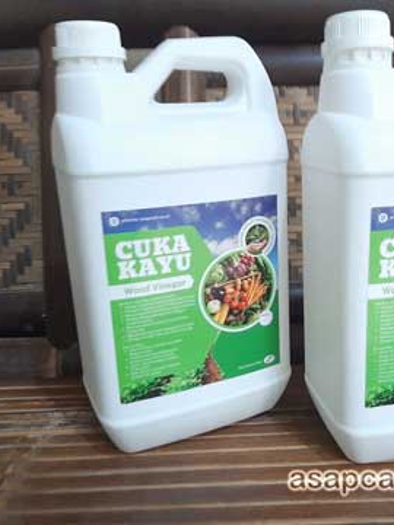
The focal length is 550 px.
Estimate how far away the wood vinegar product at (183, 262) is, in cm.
43.5
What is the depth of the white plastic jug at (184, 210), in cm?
43.5
